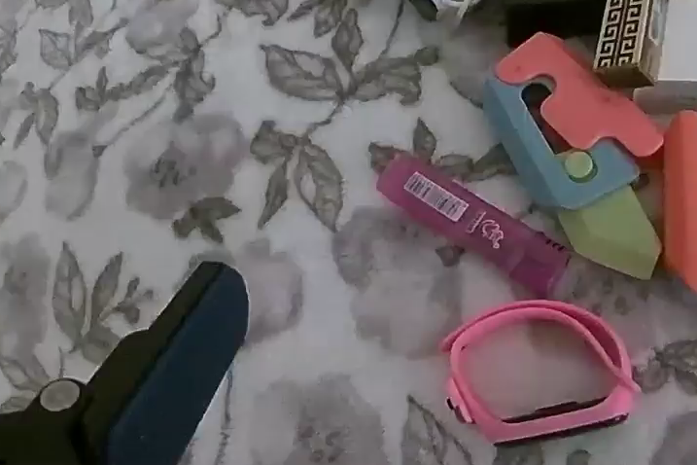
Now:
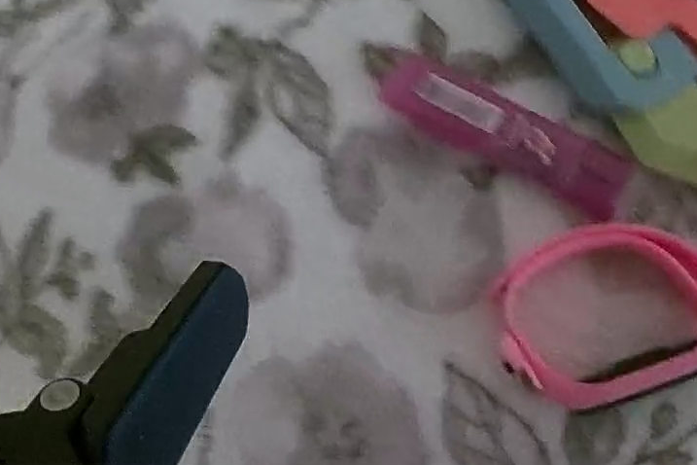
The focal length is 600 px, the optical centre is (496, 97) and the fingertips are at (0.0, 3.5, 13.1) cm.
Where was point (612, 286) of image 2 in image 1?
[546, 348]
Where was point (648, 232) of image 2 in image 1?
[571, 309]
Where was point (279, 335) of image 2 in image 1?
[289, 363]
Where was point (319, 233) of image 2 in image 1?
[325, 290]
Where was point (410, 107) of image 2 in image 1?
[398, 197]
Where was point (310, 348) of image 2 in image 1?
[311, 376]
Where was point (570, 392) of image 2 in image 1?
[495, 427]
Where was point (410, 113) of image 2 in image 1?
[399, 202]
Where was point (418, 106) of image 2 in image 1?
[404, 197]
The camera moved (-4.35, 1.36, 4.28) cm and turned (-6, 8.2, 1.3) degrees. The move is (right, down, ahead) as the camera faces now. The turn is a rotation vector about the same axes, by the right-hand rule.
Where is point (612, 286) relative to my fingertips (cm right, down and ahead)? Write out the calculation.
In image 1: (546, 348)
Lens distortion: large, but it mostly cancels out here
Without the rotation = (546, 348) rotated by (6, -8.2, -1.3) degrees = (464, 276)
Shift in x = 464 - 612 = -148 px
Pixels from centre = 464 - 496 = -32 px
Depth = (focal length * move right - pixels from centre * move ahead) / shift = (600 * (-4.35) - (-32) * 4.28) / (-148) = (-2610 - (-136.96)) / (-148) = -2473.04 / (-148) = 16.7 cm
Right of the camera ~ 3.4 cm
Down from the camera ~ 5.5 cm
From the fingertips = (right, down, depth) - fingertips = (3.4, 5.5, 16.7) - (0.0, 3.5, 13.1) = (3.4, 2.0, 3.6) cm
Is that point where the fingertips would close? no
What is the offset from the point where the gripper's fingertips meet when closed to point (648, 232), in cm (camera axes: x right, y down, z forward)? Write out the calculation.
In image 1: (571, 309)
Lens distortion: small
Without the rotation = (571, 309) rotated by (6, -8.2, -1.3) degrees = (488, 238)
Shift in x = 488 - 648 = -160 px
Pixels from centre = 488 - 496 = -8 px
Depth = (focal length * move right - pixels from centre * move ahead) / shift = (600 * (-4.35) - (-8) * 4.28) / (-160) = (-2610 - (-34.24)) / (-160) = -2575.76 / (-160) = 16.1 cm
Right of the camera ~ 4.3 cm
Down from the camera ~ 3.8 cm
From the fingertips = (right, down, depth) - fingertips = (4.3, 3.8, 16.1) - (0.0, 3.5, 13.1) = (4.3, 0.3, 3.0) cm
Is that point where the fingertips would close? no
